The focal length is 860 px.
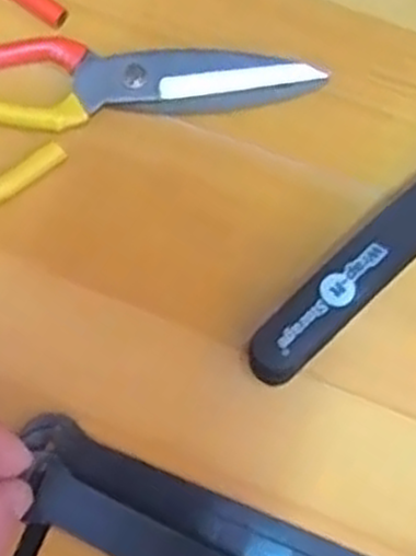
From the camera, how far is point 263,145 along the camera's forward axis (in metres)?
0.37

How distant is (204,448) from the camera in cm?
35.3

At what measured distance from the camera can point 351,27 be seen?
405mm

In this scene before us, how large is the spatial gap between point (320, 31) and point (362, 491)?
20.6 cm

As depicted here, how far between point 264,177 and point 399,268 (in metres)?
0.07

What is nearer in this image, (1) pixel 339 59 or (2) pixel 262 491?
(2) pixel 262 491

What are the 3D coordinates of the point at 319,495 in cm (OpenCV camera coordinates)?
(4.3, 8.6, 34.6)

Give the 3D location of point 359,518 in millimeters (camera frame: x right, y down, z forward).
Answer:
(59, 94, 345)

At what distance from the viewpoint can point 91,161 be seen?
36.7 cm

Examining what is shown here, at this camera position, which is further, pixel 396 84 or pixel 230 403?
pixel 396 84

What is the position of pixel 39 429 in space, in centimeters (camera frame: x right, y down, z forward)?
(-6.4, 5.8, 32.7)

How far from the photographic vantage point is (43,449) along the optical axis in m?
0.33

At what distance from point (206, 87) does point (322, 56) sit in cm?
6.2

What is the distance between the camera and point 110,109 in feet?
1.20

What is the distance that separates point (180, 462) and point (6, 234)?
0.12 meters

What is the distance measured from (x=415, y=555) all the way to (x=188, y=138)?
0.19 m

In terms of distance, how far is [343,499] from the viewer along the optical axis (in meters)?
0.35

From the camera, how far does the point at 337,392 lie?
35.6cm

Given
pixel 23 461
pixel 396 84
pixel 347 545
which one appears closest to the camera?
pixel 23 461

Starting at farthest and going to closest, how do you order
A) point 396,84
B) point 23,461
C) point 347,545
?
point 396,84
point 347,545
point 23,461

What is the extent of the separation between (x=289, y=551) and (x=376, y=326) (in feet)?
0.32

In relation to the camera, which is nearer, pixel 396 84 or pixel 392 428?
pixel 392 428

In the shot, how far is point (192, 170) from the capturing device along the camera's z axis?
1.216ft
